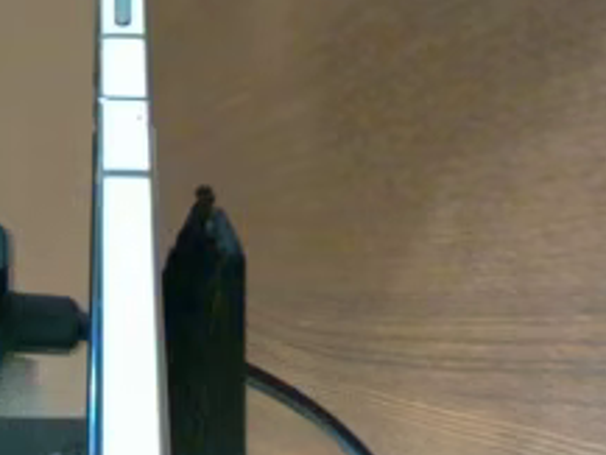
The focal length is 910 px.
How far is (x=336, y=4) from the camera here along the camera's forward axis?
496 mm

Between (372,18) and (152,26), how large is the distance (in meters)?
0.42

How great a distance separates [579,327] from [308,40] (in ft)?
0.85

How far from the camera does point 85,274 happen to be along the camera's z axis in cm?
85.7

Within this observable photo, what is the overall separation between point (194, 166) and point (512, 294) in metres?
0.39

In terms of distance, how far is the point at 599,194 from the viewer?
1.065 ft

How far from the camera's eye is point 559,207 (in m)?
0.34

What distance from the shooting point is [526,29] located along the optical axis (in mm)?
357

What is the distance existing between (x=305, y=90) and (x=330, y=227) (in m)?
0.09

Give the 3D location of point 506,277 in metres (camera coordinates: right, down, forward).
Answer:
(0.076, 0.019, 0.366)

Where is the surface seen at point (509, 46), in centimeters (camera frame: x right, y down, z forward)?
(7.9, -7.1, 36.7)

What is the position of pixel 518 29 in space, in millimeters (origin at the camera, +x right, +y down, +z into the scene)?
(81, -77, 362)

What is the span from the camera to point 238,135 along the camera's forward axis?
0.62 m

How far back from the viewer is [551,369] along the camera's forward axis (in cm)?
34.4

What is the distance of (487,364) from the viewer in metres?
0.38

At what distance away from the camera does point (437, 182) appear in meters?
0.41

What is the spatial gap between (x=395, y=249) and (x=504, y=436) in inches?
4.15
